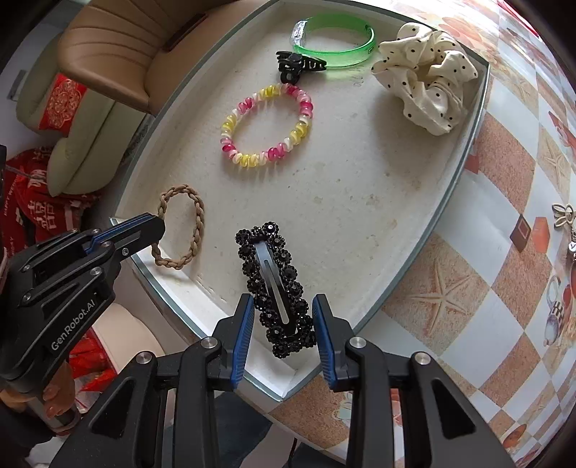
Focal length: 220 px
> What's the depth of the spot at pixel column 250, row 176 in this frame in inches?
Depth: 6 in.
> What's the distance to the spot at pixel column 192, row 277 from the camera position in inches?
The camera is 7 in from the spot at pixel column 192, row 277.
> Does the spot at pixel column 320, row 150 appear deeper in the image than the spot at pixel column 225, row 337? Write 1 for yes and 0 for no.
1
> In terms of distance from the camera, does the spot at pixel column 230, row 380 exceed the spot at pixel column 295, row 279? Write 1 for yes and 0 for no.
0
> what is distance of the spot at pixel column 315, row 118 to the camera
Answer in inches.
Close to 5 in.
